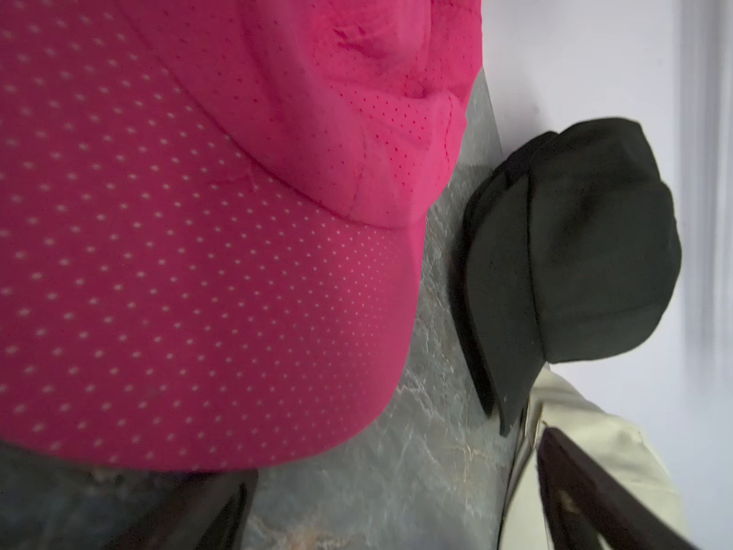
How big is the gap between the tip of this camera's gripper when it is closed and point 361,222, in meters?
0.070

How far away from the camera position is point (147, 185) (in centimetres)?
7.3

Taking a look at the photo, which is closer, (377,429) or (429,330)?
(377,429)

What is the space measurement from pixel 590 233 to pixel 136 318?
25.0 cm

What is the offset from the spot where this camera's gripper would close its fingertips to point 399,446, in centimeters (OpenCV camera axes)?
(1.0, 3.4, 6.5)

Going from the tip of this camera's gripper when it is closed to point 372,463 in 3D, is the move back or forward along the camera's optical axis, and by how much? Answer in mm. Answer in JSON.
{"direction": "forward", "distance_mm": 49}

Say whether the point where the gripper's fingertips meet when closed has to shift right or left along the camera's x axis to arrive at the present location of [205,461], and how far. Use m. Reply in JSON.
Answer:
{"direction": "left", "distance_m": 0.047}

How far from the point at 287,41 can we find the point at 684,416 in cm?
63.2

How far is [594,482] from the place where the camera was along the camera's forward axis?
0.068 meters

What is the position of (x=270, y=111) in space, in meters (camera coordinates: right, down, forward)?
(-0.025, -0.041, 0.085)

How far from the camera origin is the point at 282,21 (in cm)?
8.2

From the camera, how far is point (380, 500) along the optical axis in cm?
14.7

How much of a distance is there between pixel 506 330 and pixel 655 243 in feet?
0.387

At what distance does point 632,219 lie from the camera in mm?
197

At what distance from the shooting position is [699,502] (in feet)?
1.514

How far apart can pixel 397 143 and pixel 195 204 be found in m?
0.072

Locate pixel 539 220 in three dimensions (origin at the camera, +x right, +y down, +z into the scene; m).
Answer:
(0.131, -0.039, 0.223)

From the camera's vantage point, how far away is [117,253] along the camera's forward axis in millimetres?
70

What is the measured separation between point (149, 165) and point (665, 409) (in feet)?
2.076

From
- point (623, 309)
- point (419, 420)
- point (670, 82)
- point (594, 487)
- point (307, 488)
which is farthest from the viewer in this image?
point (670, 82)

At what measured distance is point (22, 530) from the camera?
6.8 cm

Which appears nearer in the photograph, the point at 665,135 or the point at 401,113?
the point at 401,113

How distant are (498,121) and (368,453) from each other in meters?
0.361

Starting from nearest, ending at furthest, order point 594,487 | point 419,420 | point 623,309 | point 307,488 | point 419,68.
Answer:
point 594,487, point 307,488, point 419,68, point 419,420, point 623,309

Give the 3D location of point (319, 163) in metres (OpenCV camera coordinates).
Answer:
(-0.014, -0.032, 0.094)

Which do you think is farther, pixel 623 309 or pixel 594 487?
pixel 623 309

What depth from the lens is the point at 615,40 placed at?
27.4 centimetres
